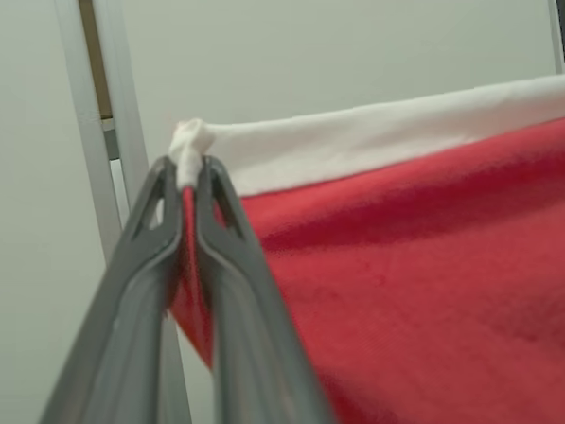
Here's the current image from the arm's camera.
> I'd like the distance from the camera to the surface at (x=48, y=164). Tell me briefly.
Somewhere near 54.7 cm.
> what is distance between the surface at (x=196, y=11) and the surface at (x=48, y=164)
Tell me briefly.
Somewhere around 29.5 cm.
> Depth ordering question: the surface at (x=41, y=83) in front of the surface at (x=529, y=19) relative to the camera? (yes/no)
yes
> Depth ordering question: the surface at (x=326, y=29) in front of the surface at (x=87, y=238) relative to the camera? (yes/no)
no
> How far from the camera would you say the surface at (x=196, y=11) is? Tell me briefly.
61.3 cm or so.
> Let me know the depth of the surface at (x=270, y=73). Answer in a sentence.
That's 68.7 cm.
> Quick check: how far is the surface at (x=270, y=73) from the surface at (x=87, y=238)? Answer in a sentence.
That's roughly 35.7 cm.
